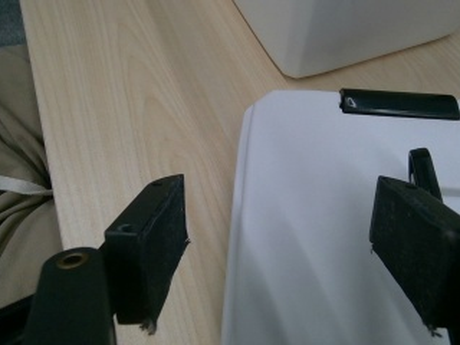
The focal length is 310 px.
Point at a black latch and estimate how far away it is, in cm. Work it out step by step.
Location: (400, 104)
Edge pixels: (340, 100), (459, 108)
Span in pixels = √((459 - 340)² + (108 - 100)²) = 119 px
True span ≈ 6.9 cm
Distance = focal length · true span / span in pixels = 310 · 6.9 / 119 = 18.0 cm
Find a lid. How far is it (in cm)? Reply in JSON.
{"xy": [318, 216], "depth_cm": 14.8}
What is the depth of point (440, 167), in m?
0.162
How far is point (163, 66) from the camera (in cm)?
22.9
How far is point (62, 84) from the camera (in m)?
0.219
